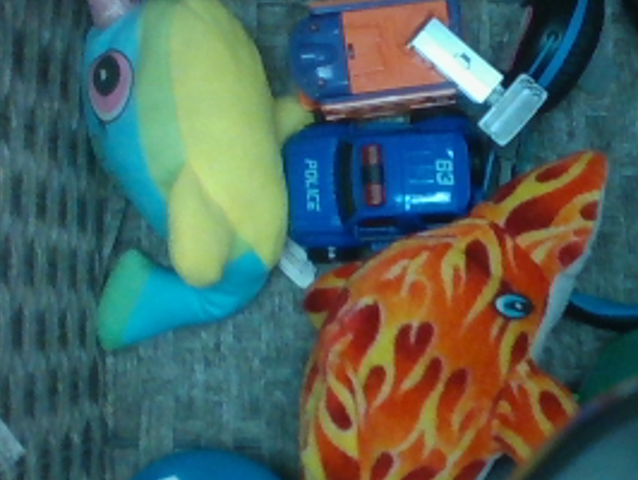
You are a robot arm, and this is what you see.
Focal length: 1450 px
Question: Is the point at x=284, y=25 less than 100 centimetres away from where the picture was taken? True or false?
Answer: true

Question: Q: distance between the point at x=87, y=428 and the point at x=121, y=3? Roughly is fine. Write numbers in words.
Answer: twelve centimetres

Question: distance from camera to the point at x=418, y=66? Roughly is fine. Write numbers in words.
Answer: forty-two centimetres

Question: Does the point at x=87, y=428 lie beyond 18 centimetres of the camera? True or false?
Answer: true

